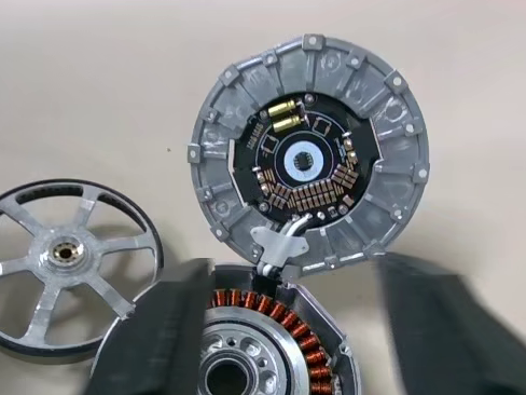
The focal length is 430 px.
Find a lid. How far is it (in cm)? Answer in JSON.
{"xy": [308, 159], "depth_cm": 16.9}
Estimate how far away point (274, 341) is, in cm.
16.4
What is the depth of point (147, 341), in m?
0.071
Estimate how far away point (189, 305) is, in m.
0.082
